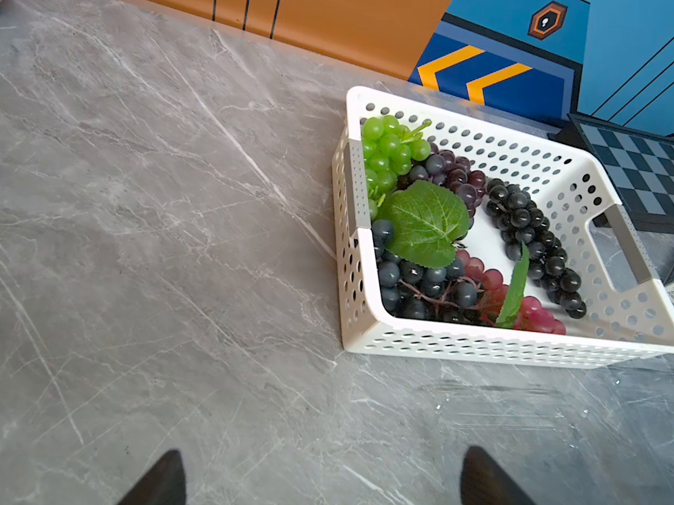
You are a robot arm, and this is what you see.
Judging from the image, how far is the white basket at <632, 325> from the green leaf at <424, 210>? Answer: approx. 228 mm
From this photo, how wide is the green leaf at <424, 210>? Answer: approx. 65 mm
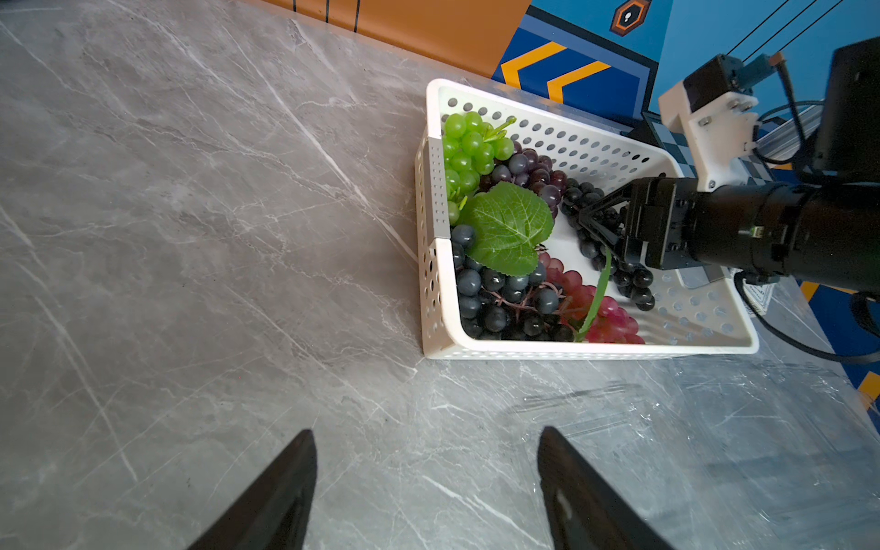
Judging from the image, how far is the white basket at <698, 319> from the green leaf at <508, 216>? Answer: approx. 226 mm
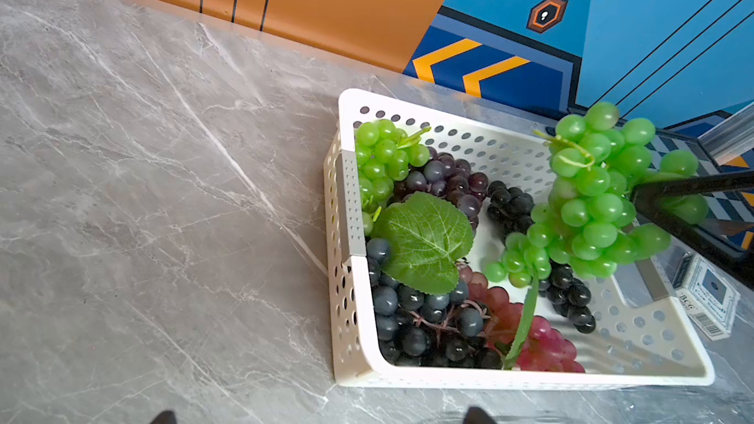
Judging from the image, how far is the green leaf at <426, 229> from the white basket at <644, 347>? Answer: approx. 225 mm
